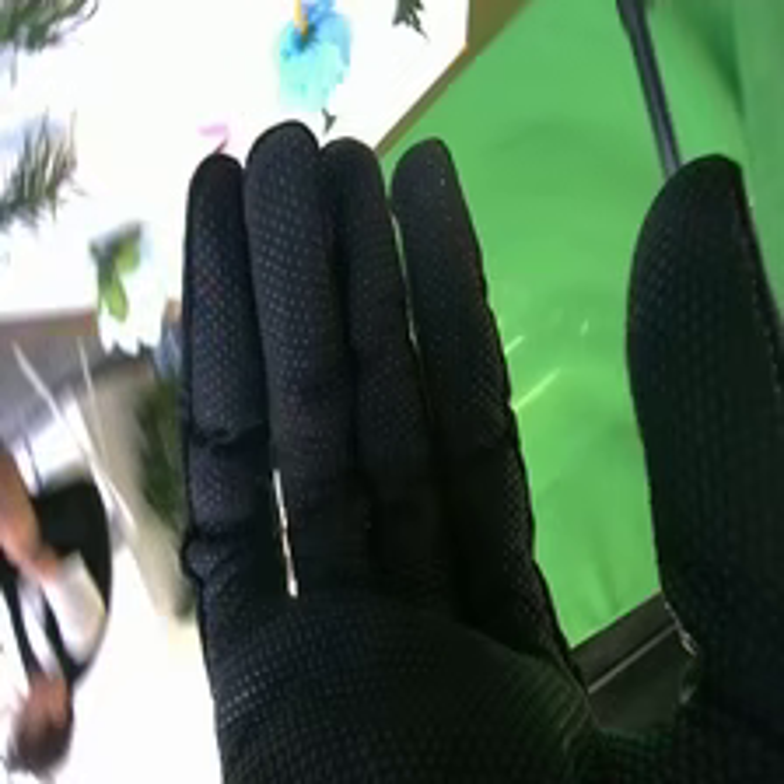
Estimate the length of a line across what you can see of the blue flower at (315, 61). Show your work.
Real span ≈ 3.6 cm
Opposite edges: (281, 61), (348, 61)
Span in pixels = 348 - 281 = 67 px
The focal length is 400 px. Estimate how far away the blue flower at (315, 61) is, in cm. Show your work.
Distance = focal length × real span / span in pixels = 400 × 3.6 / 67 = 21.5 cm
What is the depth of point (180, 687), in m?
2.655
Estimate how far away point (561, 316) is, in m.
1.367
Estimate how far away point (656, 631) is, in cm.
234.2
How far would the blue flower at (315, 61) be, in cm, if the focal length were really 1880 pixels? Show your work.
Distance = focal length × real span / span in pixels = 1880 × 3.6 / 67 = 101.0 cm
